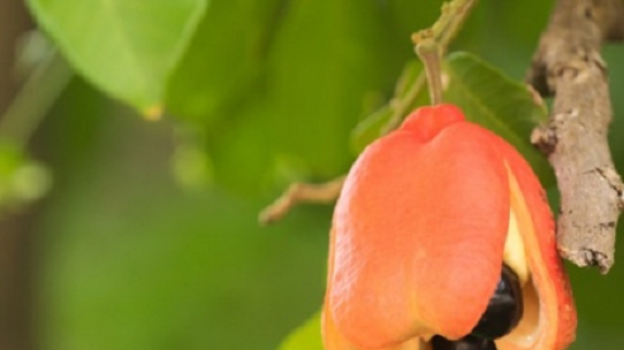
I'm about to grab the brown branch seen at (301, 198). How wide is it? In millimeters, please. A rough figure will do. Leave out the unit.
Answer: 7
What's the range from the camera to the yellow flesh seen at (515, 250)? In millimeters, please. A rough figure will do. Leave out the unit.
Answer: 520
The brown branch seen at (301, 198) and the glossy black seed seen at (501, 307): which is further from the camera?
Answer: brown branch
